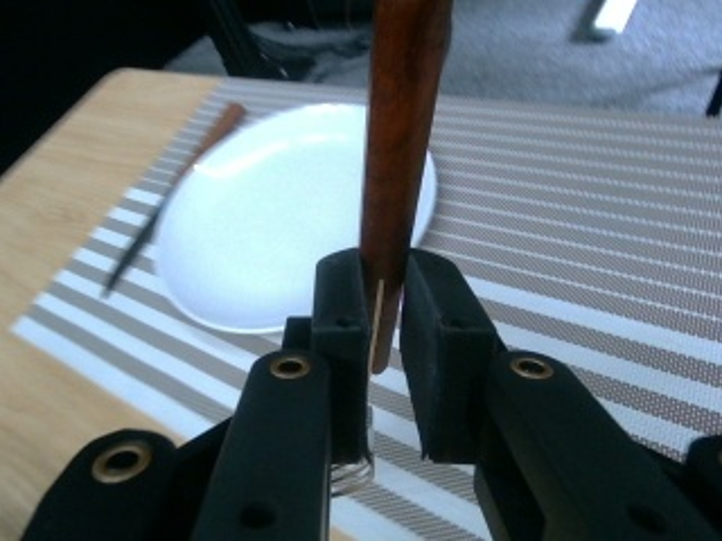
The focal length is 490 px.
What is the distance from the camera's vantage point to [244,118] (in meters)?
0.43

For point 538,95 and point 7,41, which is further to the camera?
point 538,95

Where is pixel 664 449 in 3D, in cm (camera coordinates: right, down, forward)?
(12.8, 7.6, 21.4)

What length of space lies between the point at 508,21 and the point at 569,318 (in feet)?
4.67

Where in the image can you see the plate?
[274,213]

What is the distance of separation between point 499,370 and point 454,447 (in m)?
0.02

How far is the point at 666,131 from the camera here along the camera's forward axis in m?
0.31

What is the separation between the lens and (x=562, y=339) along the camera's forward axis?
25.1 centimetres

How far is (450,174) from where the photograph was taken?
0.33 meters

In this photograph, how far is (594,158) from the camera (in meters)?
0.31

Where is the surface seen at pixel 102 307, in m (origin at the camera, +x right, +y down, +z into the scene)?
(-0.190, 0.027, 0.347)

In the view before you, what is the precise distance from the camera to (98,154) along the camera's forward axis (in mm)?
470

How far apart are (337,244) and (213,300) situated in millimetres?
87

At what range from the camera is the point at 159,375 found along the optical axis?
0.30 metres

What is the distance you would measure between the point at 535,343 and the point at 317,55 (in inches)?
57.44

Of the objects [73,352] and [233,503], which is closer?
[233,503]

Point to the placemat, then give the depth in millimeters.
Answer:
(644, 226), 276 millimeters

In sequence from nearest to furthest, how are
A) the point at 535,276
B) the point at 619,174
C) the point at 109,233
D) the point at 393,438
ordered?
the point at 393,438, the point at 535,276, the point at 619,174, the point at 109,233

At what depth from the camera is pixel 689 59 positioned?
1.17 meters
